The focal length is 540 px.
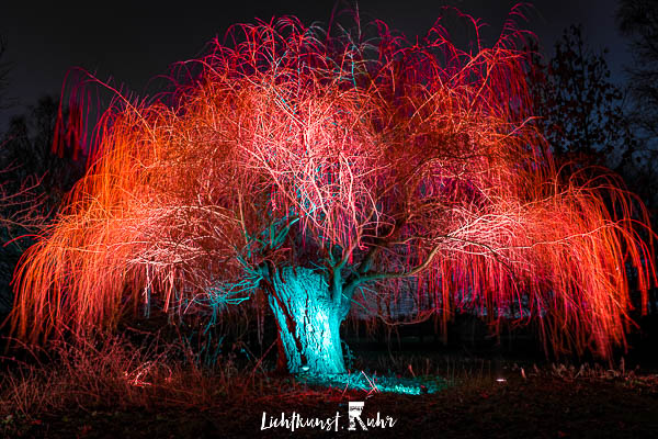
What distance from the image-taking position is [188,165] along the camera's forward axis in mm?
7297

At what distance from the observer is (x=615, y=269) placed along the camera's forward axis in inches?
290

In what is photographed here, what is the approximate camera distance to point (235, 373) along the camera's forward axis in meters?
8.18

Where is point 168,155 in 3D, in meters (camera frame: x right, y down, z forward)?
(-2.23, -0.89, 7.43)

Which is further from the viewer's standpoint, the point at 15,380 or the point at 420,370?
the point at 420,370

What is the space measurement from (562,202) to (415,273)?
2442mm

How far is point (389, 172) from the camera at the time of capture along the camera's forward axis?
764 centimetres

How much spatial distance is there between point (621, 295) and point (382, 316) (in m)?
3.53

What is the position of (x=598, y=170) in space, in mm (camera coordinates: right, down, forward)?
(5718, -1036, 11367)

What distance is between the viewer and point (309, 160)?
661 cm

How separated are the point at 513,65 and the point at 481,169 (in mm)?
1480

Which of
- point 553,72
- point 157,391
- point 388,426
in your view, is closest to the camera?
point 388,426

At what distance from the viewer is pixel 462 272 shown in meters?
8.96

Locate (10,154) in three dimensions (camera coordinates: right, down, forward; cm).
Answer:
(-883, -181, 1483)

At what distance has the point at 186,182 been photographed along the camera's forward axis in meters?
7.30

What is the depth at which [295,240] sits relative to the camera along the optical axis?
1008 cm

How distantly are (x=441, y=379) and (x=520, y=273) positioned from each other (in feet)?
6.74

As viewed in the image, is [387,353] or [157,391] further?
[387,353]

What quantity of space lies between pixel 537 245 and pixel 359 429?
409cm

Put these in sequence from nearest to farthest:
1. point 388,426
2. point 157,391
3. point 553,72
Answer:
point 388,426, point 157,391, point 553,72

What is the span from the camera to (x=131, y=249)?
746 cm

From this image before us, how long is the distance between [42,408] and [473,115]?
6417 mm

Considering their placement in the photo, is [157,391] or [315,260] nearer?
[157,391]
